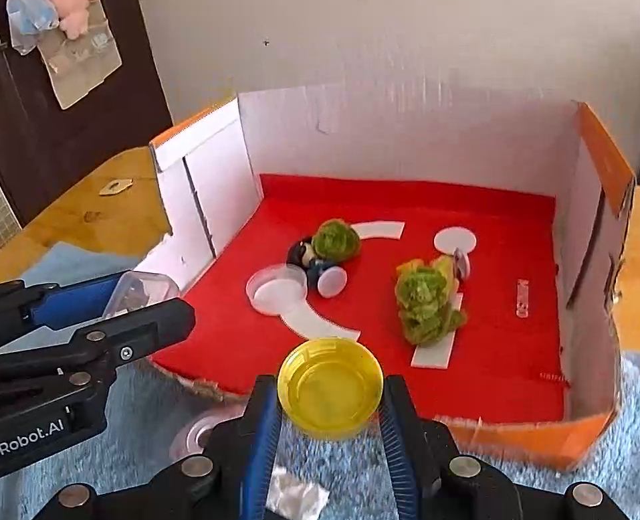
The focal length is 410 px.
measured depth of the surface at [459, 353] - 8.5 inches
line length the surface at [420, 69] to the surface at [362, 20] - 9.4 inches
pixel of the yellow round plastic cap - [331, 391]
